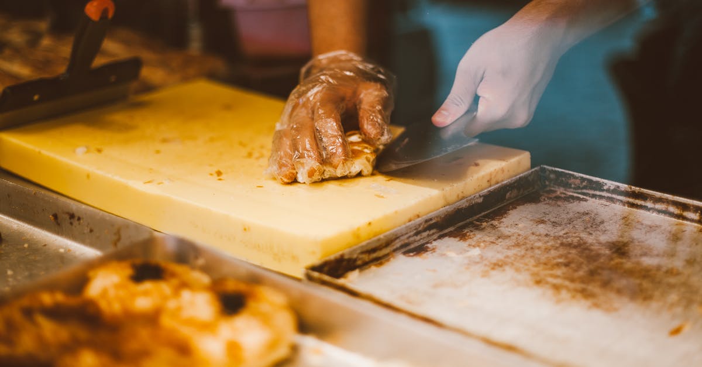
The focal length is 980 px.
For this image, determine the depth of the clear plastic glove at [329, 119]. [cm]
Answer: 99.4 cm
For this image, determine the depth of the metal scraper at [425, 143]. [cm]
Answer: 98.7 cm
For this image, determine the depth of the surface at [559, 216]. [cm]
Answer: 95.3 cm
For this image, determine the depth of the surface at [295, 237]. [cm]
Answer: 86.6 cm
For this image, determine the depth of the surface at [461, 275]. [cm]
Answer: 85.1 cm
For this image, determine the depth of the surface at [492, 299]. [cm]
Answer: 81.8 cm
